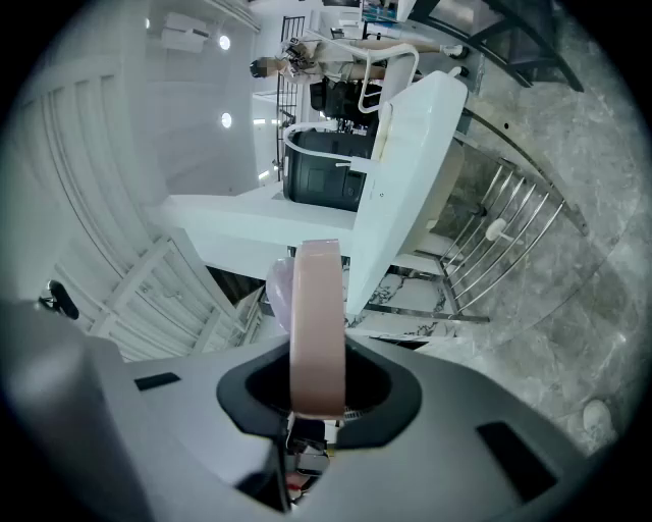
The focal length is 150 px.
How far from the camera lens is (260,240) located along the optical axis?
104.3cm

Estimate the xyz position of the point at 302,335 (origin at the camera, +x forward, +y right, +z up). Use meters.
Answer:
(0.079, -0.014, -0.040)

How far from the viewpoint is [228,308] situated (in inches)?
109.30

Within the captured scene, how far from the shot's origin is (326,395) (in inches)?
2.60

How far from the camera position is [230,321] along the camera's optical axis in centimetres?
296.7

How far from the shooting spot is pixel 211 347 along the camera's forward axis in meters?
2.661

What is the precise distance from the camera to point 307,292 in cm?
8.8

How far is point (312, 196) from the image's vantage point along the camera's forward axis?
1.066m

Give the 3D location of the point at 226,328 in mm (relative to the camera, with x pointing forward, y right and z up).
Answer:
(3133, -2388, -1585)

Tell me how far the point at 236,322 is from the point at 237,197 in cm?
312.9

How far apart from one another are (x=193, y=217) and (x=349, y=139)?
4.324 ft

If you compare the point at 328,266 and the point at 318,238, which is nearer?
the point at 328,266

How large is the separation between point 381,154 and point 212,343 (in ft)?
13.547

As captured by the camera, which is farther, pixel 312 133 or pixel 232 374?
pixel 312 133

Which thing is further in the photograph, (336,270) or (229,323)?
(229,323)

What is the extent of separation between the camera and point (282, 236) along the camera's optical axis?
3.227ft

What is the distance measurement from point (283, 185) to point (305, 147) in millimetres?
296

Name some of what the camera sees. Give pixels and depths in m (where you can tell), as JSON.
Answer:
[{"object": "dish", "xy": [317, 307], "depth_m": 0.085}, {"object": "sink", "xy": [406, 153]}]
